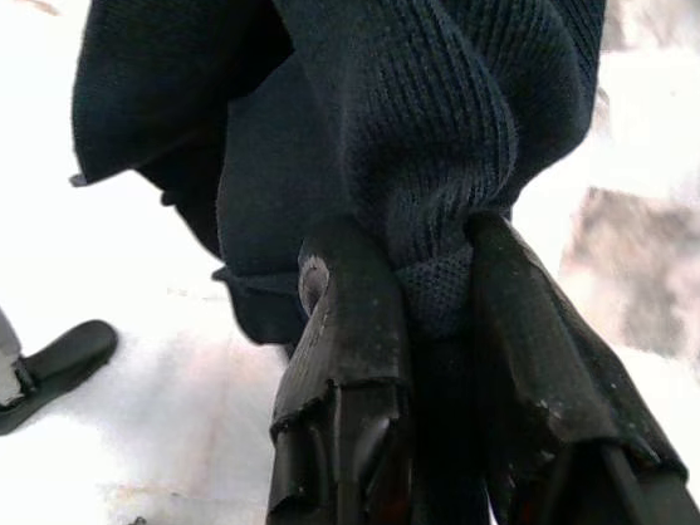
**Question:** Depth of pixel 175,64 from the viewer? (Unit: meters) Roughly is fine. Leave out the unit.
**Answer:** 0.14

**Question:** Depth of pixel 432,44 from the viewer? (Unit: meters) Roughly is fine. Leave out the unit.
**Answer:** 0.07

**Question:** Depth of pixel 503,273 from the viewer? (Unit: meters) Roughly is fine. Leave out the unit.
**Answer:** 0.07

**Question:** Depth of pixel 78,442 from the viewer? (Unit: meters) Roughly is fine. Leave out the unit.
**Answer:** 0.68

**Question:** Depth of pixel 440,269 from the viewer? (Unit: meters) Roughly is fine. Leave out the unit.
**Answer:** 0.07

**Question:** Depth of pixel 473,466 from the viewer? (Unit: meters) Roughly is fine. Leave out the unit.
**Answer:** 0.07

